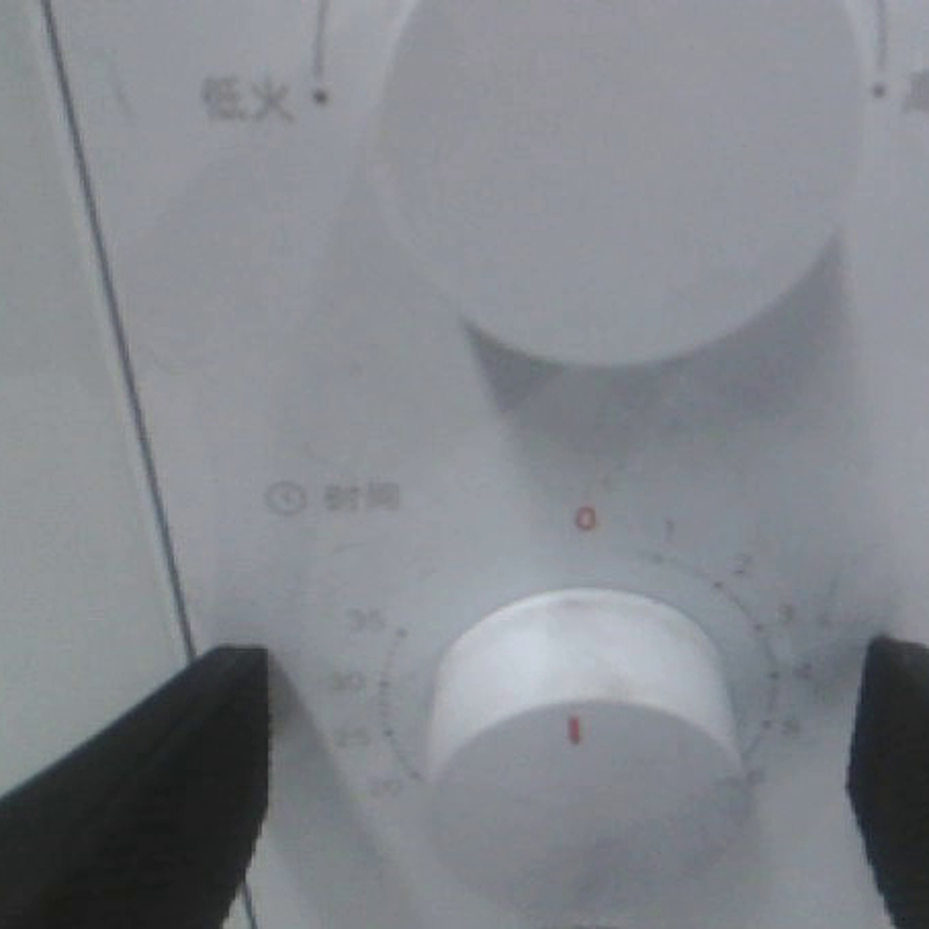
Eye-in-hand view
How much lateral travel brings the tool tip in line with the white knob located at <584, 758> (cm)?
Right by 0.2 centimetres
